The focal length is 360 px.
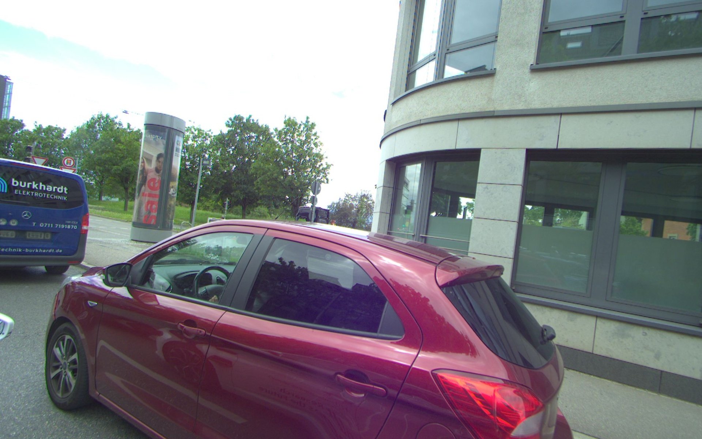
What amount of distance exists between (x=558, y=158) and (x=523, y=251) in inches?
52.2

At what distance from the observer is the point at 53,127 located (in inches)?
1894

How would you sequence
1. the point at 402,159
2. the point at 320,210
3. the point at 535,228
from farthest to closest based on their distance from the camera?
the point at 320,210, the point at 402,159, the point at 535,228

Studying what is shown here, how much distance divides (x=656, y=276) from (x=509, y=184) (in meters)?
2.02

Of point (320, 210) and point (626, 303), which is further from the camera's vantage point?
point (320, 210)

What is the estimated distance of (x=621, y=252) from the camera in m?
4.61

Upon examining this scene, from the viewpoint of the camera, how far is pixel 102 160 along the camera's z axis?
39525 millimetres

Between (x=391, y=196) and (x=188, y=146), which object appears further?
(x=188, y=146)

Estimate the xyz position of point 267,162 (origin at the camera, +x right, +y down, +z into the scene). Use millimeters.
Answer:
(-7906, -5970, 33422)

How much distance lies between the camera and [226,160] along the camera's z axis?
39.5m

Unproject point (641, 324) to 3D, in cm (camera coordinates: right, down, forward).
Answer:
(343, 108, 428)

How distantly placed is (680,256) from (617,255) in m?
0.61

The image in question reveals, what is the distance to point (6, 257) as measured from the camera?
5281 mm

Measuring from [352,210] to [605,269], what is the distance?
114ft

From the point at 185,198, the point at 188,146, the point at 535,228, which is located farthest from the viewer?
the point at 185,198

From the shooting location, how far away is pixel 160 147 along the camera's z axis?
13.7 m

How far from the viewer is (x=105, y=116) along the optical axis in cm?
5618

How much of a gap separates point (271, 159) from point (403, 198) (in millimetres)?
28574

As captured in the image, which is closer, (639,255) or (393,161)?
(639,255)

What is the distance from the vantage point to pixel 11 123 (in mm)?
48498

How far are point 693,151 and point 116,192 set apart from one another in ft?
226

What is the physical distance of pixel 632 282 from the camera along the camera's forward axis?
179 inches

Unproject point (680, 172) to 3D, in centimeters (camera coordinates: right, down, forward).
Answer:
(517, -87, 568)
